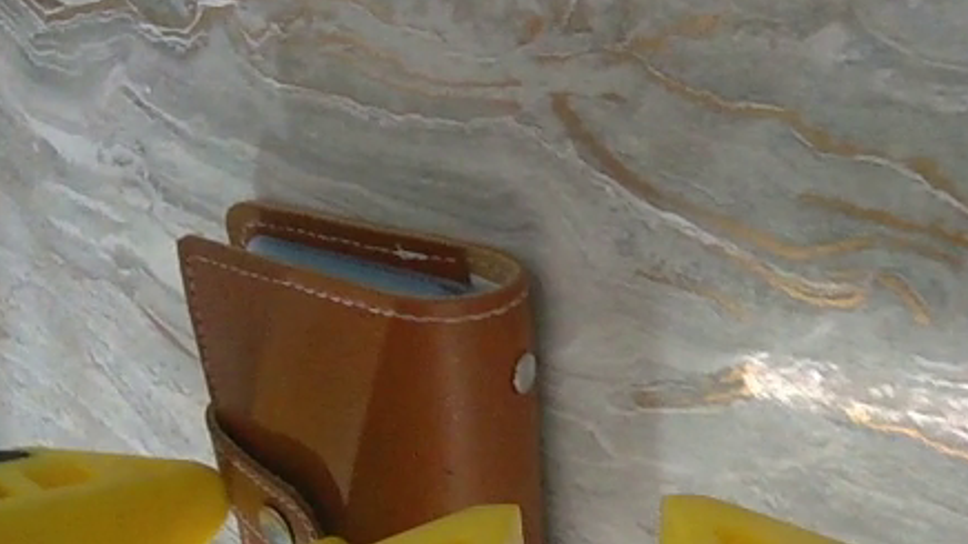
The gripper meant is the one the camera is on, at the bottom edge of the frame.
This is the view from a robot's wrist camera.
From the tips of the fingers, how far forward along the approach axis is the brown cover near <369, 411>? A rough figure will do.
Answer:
0.04 m
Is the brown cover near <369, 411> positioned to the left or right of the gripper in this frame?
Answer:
left
